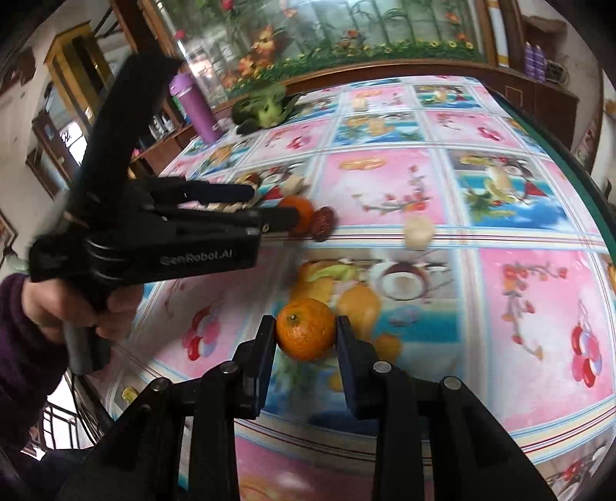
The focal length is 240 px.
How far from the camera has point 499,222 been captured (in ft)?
0.47

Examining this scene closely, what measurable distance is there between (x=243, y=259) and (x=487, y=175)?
0.24 metres

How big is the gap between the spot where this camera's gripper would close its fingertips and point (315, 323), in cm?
2.7

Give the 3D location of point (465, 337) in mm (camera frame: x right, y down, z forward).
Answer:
(92, 44, 109)

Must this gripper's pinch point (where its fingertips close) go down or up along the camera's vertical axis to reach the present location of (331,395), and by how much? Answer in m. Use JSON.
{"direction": "down", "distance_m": 0.038}

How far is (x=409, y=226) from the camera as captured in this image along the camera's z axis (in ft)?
0.51

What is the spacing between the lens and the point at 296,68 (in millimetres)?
1007

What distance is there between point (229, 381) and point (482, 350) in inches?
5.12

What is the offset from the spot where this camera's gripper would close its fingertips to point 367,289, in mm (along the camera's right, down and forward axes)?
(40, -18, 23)

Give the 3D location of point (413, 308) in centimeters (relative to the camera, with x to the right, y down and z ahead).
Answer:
(6.6, 3.0, 13.2)

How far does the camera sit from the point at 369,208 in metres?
0.20

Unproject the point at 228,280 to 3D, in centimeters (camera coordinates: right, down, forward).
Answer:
(-6.6, 1.7, 19.7)

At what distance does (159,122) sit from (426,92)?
1869 mm

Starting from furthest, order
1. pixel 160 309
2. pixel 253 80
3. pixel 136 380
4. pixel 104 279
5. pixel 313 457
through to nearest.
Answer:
pixel 253 80, pixel 160 309, pixel 136 380, pixel 313 457, pixel 104 279

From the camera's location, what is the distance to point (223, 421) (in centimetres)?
5.0

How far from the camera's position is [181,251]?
0.296 ft

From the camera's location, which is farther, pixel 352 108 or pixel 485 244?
pixel 352 108

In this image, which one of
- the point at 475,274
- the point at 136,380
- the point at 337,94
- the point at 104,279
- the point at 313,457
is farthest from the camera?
the point at 337,94

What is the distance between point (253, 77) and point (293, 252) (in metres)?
1.40

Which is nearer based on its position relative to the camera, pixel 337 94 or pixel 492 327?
pixel 492 327

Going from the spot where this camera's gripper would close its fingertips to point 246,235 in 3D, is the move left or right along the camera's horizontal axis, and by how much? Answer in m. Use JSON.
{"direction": "left", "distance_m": 0.028}

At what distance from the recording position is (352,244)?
180mm

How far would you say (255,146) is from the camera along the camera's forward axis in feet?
1.26

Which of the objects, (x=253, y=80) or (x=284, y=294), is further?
(x=253, y=80)

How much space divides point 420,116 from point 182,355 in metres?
0.43

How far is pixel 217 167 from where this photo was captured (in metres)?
0.38

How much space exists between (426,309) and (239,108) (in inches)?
18.20
